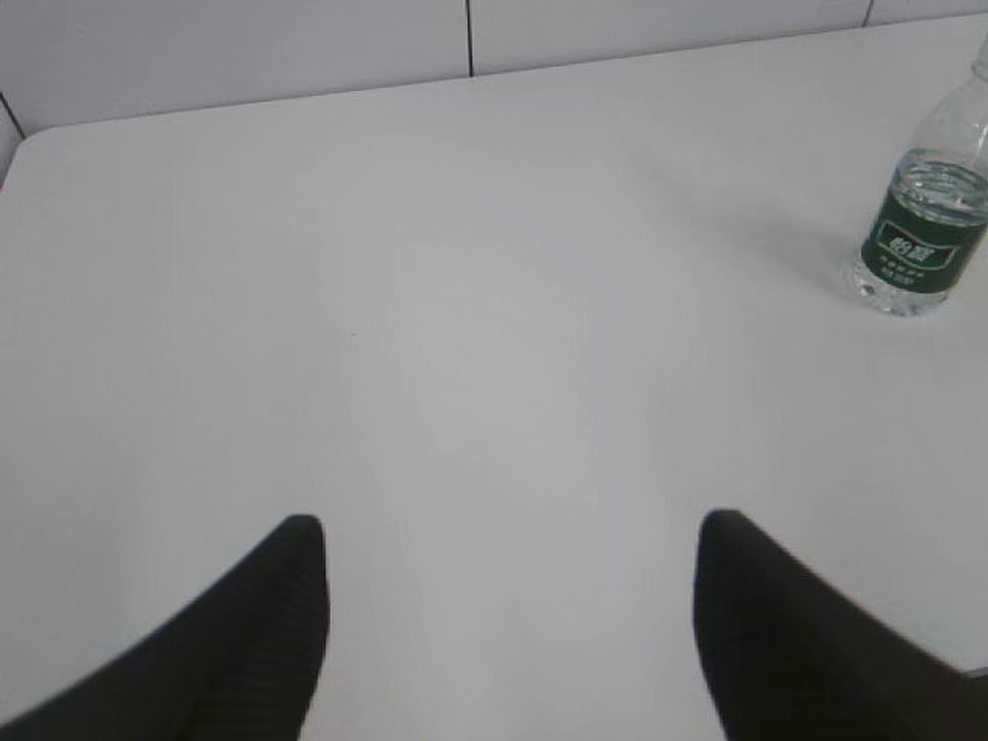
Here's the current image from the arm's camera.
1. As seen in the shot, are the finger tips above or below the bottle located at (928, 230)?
below
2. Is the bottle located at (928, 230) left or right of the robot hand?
right
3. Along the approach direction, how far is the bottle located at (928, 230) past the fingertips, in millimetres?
326mm
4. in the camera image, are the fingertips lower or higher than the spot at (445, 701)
higher
